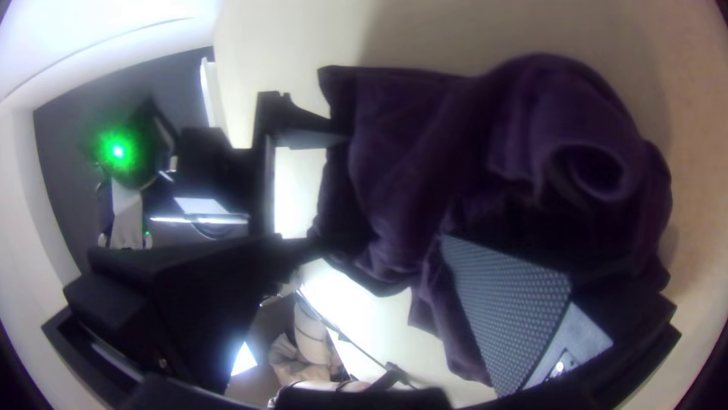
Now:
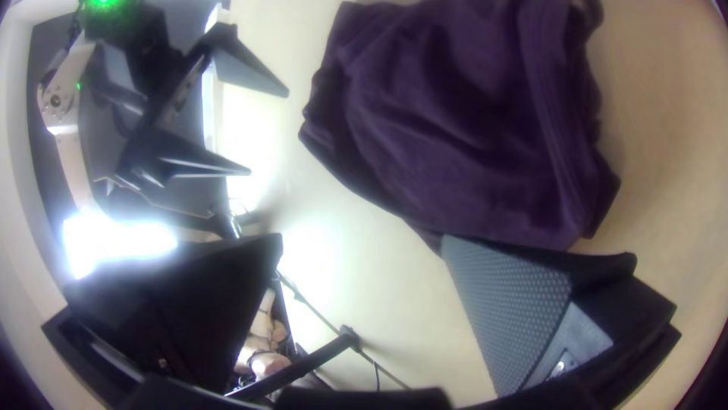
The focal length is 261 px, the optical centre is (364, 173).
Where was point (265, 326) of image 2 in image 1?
[322, 353]
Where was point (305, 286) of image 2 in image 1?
[348, 328]
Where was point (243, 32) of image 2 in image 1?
[233, 85]
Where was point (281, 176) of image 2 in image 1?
[301, 230]
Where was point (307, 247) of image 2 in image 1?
[340, 295]
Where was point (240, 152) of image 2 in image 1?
hidden
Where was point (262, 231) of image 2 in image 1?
[297, 278]
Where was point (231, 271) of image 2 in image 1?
on the gripper
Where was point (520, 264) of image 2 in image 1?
on the gripper
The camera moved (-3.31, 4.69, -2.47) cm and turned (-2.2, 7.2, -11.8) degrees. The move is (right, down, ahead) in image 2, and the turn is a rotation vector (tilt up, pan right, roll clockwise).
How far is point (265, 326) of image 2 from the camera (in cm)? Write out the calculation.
Same point in image 1: (322, 353)
Lens distortion: too large to triangulate
Depth by eye ≈ 179.5 cm
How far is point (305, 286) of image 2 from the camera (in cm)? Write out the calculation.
Same point in image 1: (348, 328)
Lens distortion: too large to triangulate
Depth by eye ≈ 47.9 cm
